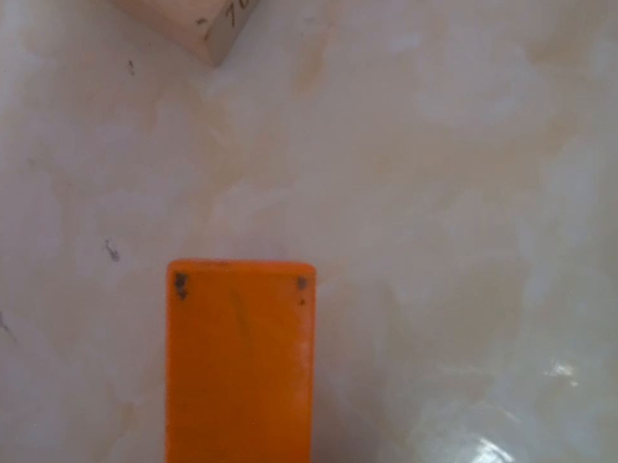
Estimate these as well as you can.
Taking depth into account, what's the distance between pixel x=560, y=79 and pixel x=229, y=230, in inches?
3.4 inches
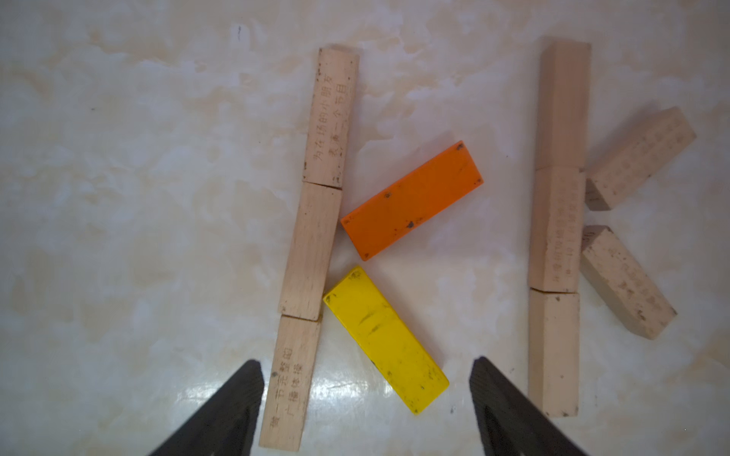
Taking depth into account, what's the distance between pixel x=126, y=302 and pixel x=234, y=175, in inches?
3.9 inches
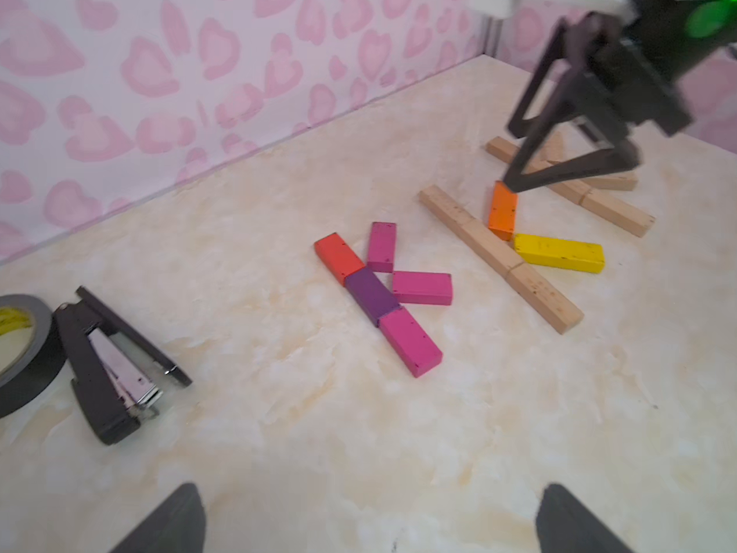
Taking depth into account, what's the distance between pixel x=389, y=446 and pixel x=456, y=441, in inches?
2.1 inches
